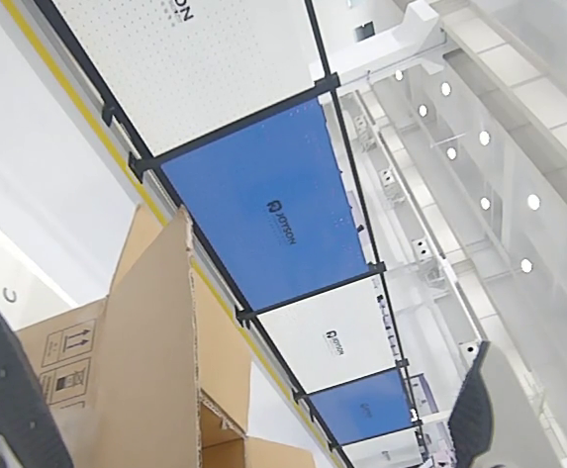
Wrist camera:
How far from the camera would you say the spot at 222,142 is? about 2.80 m
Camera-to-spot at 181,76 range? about 2.52 m
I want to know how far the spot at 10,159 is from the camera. about 1.66 m
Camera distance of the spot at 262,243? about 3.31 m
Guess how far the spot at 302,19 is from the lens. about 2.65 m
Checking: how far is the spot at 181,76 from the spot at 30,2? about 0.75 m
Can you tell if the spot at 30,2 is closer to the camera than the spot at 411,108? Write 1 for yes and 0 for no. 1
